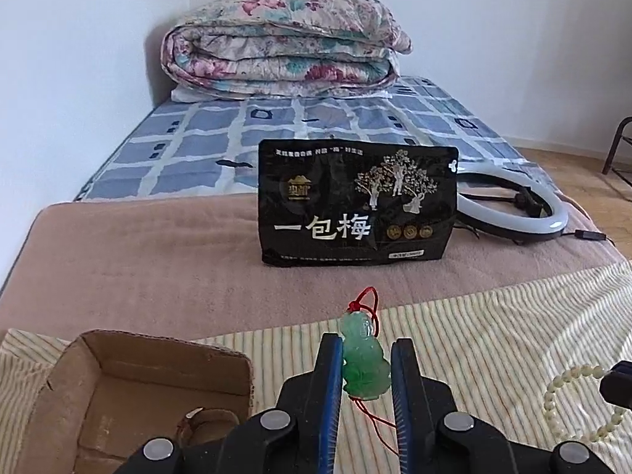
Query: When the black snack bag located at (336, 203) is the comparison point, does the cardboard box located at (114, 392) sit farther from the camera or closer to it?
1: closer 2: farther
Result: 1
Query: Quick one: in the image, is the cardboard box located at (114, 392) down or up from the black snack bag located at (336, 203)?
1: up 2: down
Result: 2
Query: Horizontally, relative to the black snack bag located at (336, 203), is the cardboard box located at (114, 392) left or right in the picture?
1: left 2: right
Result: 1
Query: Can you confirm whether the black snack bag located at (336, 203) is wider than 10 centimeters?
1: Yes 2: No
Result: 1
